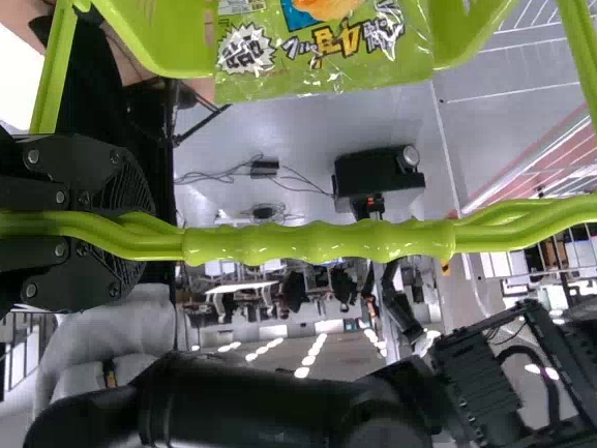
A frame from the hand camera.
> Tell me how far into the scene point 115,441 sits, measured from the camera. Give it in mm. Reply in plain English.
The distance from the camera to point 115,441 is 318 mm.
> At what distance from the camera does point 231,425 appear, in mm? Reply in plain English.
Point 231,425 lies at roughly 325 mm from the camera.
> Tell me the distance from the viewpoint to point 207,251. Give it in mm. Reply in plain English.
The estimated depth of point 207,251 from the camera is 152 mm.
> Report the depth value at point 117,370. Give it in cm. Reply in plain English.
Relative to the camera, point 117,370 sits at a depth of 118.7 cm.
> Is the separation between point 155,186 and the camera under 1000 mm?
nope
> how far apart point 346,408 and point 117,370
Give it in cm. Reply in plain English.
Point 346,408 and point 117,370 sit about 108.7 cm from each other.
